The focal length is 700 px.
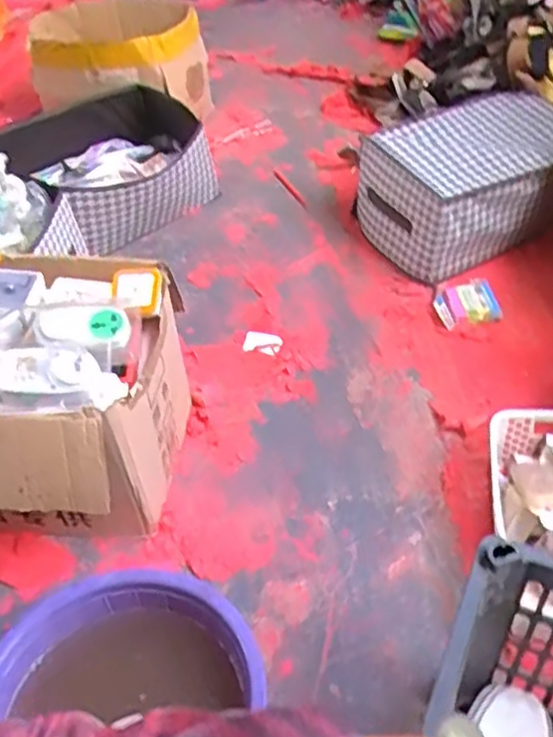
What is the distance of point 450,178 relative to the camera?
123.2 centimetres

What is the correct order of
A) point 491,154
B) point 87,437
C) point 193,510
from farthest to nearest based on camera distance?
1. point 491,154
2. point 193,510
3. point 87,437

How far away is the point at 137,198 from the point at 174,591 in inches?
34.05

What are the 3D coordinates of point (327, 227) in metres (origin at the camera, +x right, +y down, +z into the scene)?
(0.113, -0.311, 1.544)

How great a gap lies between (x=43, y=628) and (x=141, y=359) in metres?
0.33

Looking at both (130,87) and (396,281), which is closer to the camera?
(396,281)

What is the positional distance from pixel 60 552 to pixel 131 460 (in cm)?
20.1

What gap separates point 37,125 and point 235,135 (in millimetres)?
503

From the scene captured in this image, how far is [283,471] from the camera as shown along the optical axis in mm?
1024

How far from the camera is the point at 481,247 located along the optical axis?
52.31 inches

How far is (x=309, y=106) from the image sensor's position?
1914 millimetres

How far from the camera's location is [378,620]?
84.6 centimetres

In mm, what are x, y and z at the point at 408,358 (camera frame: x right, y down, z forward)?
(223, -17, 1182)

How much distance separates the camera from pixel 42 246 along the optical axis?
1.20 meters

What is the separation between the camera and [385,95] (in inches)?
74.38

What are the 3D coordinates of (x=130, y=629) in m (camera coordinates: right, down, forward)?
(-0.167, 0.300, 0.813)

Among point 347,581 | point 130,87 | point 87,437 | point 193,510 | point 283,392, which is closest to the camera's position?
point 87,437

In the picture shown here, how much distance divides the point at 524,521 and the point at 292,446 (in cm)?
35.8

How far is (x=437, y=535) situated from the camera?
36.57 inches

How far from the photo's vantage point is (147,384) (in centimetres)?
86.5

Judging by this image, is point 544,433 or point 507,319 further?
point 507,319

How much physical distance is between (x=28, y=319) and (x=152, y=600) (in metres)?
0.37

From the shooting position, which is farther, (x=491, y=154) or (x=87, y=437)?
(x=491, y=154)
